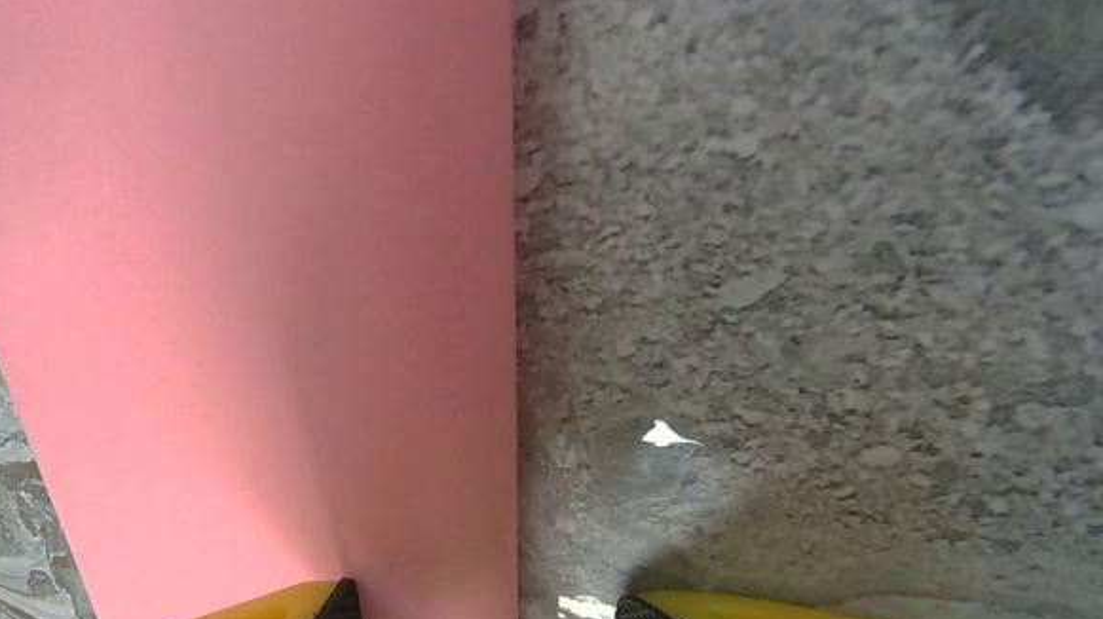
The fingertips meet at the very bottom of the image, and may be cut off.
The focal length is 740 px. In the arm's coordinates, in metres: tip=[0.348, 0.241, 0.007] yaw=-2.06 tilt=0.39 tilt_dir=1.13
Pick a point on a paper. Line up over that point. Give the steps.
Paper: pixel (247, 213)
Going straight down, the gripper lands at: (512, 596)
Error right in the image ≈ -0.030 m
Error up in the image ≈ 0.048 m
Image right, in the arm's axes = (cos(yaw), sin(yaw)) = (cos(-2.06), sin(-2.06)) = (-0.470, -0.883)
Image up, in the arm's axes = (-sin(yaw), cos(yaw)) = (0.883, -0.470)
Move = error right · image right + error up · image up = -0.030 · (-0.470, -0.883) + 0.048 · (0.883, -0.470) = (0.056, 0.004) m
Goal = tip + move = (0.348, 0.241) + (0.056, 0.004) = (0.404, 0.245) m
Length of the move = √(0.056² + 0.004²) = 0.056 m
Lined up to begin with (within 0.02 m)? 0.056 ≥ 0.02, so no
